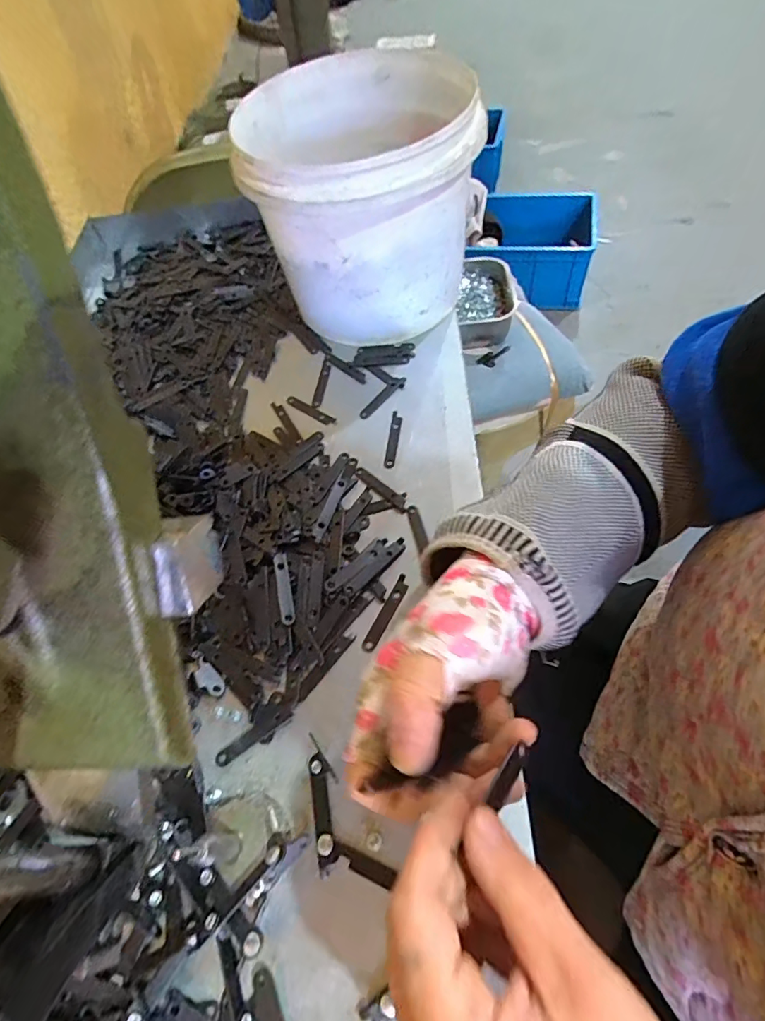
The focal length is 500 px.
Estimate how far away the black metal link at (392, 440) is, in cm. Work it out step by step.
Opposite edges: (397, 412), (387, 469)
Actual size ≈ 4.5 cm
Size in the image = √((397 - 387)² + (469 - 412)²) = 58 px
Distance = focal length × actual size / size in the image = 500 × 4.5 / 58 = 38.8 cm
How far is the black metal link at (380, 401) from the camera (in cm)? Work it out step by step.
Opposite edges: (359, 417), (404, 378)
Actual size ≈ 5.0 cm
Size in the image = √((404 - 359)² + (417 - 378)²) = 60 px
Distance = focal length × actual size / size in the image = 500 × 5.0 / 60 = 41.7 cm
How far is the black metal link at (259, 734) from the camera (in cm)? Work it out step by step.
Opposite edges: (283, 701), (219, 767)
Actual size ≈ 5.3 cm
Size in the image = √((283 - 219)² + (767 - 701)²) = 92 px
Distance = focal length × actual size / size in the image = 500 × 5.3 / 92 = 28.8 cm
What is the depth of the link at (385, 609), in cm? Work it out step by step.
Opposite edges: (405, 575), (363, 650)
Actual size ≈ 5.5 cm
Size in the image = √((405 - 363)² + (650 - 575)²) = 86 px
Distance = focal length × actual size / size in the image = 500 × 5.5 / 86 = 32.0 cm
